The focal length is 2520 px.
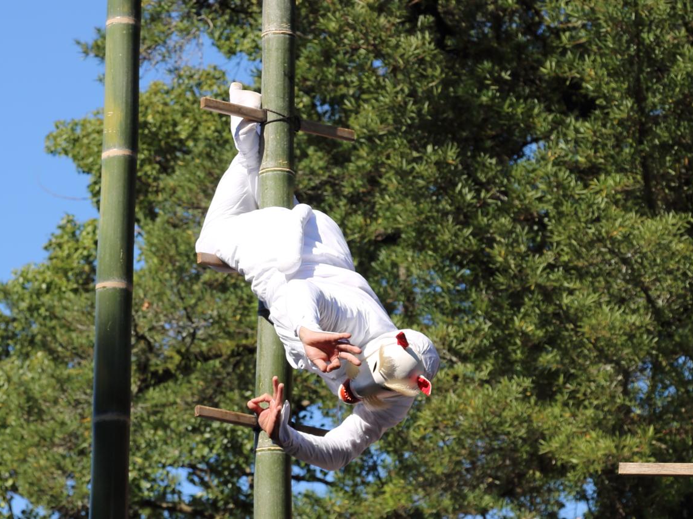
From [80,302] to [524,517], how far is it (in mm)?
6957

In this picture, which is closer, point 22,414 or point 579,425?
point 579,425

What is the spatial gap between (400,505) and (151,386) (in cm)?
503

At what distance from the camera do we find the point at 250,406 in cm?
834

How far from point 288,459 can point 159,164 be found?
19160 mm

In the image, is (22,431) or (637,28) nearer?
(637,28)

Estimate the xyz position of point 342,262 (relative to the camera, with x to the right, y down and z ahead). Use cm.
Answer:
(-1, 1, 959)

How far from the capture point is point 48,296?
2690cm

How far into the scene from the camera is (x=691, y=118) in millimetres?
19534

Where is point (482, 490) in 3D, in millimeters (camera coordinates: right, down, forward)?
(1052, 1782, 19445)

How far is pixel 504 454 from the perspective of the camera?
19228 millimetres

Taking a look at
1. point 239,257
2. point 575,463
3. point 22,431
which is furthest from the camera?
point 22,431

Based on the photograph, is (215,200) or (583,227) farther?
(583,227)

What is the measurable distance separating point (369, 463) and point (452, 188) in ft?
8.79

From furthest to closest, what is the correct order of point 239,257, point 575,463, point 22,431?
point 22,431 → point 575,463 → point 239,257

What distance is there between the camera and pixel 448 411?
18.7 meters

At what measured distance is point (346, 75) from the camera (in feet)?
72.5

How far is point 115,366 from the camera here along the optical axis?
9010 mm

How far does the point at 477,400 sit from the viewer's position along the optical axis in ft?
60.5

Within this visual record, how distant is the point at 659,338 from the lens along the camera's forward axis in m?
18.7

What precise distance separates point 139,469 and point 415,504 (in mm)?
4251

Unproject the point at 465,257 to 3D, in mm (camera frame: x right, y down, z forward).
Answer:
(956, -12, 20304)

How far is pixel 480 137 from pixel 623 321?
4257 millimetres
